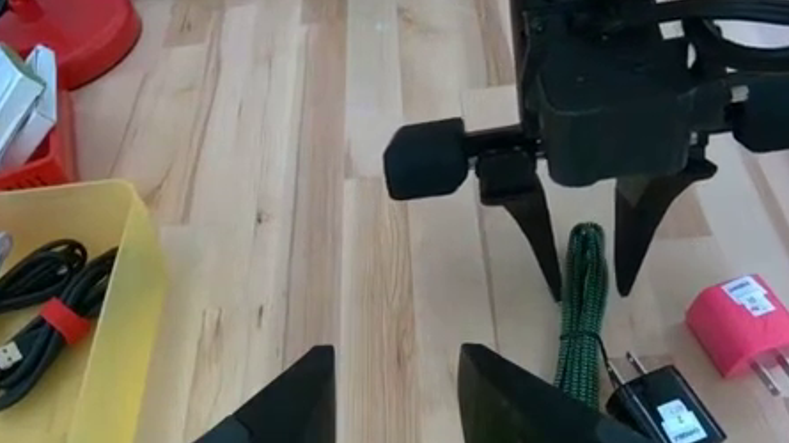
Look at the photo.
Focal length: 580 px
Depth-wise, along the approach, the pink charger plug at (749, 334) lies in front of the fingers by 14.7 centimetres.
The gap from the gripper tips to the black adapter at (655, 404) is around 20.1 centimetres.
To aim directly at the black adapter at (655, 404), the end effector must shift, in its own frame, down.
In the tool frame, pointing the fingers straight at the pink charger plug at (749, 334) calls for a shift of 17.8 centimetres right and 6.4 centimetres down.
